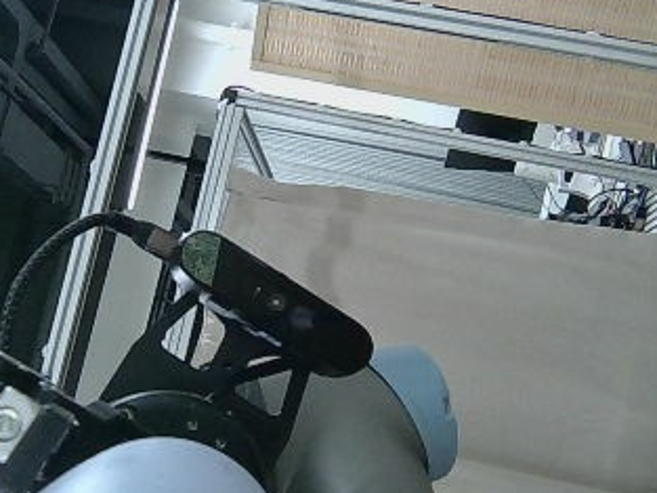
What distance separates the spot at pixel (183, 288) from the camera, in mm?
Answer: about 396 millimeters
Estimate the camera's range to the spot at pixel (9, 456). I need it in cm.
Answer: about 27.6 centimeters
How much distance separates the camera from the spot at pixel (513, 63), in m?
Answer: about 1.898 meters
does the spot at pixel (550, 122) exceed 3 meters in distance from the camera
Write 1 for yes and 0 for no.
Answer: 0
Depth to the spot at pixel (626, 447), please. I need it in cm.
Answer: about 187.7 centimeters
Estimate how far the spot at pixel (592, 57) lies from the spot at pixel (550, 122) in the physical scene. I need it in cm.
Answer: about 50.4 centimeters
